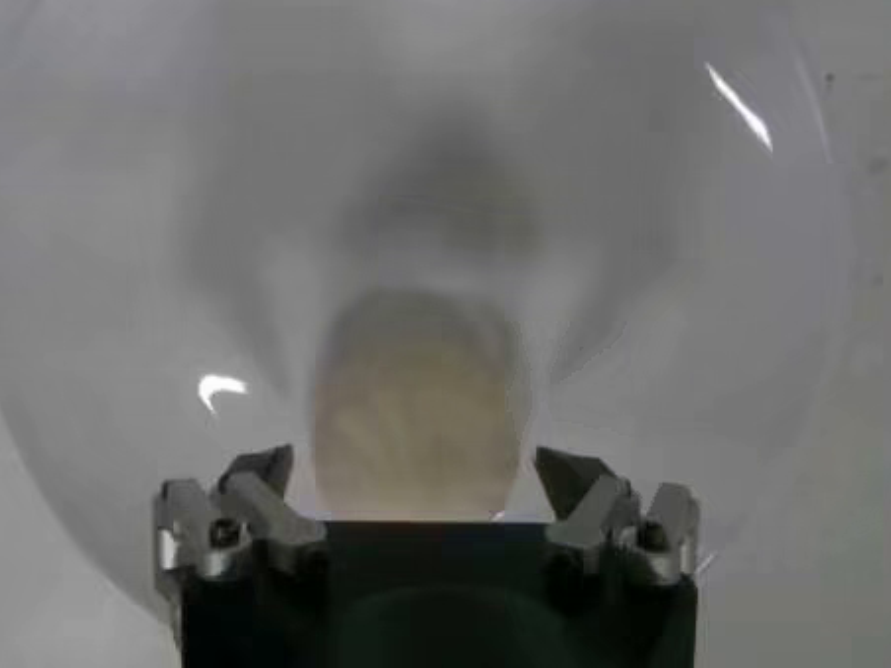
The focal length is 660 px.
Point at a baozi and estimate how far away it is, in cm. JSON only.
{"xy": [414, 400], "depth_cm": 26.3}
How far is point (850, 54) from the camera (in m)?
0.266
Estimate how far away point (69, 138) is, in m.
0.233
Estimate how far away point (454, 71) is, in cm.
25.2
